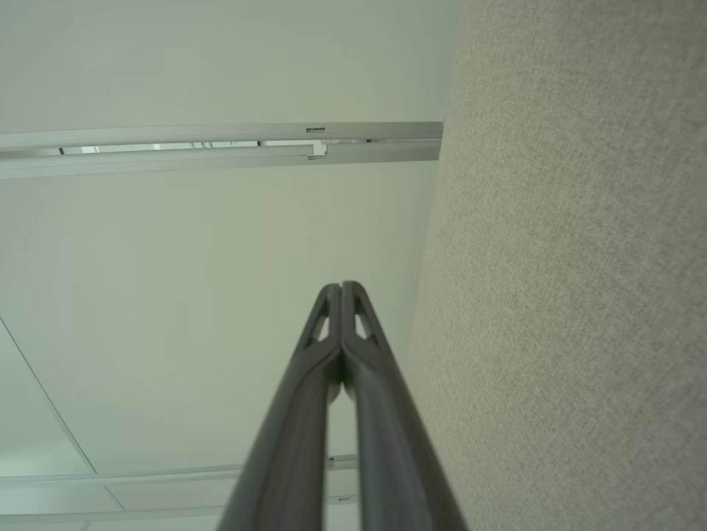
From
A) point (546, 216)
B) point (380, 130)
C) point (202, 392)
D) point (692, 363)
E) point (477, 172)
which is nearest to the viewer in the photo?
point (692, 363)

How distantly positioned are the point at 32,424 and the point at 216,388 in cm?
54.4

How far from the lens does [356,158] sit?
0.63 meters

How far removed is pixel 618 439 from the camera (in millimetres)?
157

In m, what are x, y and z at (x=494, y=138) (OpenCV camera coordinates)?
(0.092, -0.083, 0.242)

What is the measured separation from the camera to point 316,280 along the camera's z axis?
2.484 feet

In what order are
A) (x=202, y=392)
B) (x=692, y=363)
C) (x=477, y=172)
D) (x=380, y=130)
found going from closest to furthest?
1. (x=692, y=363)
2. (x=477, y=172)
3. (x=380, y=130)
4. (x=202, y=392)

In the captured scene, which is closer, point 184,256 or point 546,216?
point 546,216

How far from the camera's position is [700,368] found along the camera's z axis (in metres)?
0.12

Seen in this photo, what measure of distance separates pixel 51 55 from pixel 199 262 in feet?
1.32

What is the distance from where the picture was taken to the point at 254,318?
787mm

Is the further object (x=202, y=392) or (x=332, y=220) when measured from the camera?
(x=202, y=392)

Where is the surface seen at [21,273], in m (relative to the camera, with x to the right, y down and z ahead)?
(-0.677, 0.016, 0.682)

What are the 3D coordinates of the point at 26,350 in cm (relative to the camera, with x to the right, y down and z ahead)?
(-76.2, 19.9, 77.9)

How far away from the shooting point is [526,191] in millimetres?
209

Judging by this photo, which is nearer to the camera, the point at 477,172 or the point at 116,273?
the point at 477,172

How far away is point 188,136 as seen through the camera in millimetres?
584

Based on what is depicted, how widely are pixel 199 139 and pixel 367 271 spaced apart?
40.1 centimetres

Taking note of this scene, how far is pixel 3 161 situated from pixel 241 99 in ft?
1.44

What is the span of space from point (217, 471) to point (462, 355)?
42.00 inches

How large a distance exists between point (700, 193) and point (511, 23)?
0.513ft

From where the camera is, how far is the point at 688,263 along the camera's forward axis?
0.12 metres

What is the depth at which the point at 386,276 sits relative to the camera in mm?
770
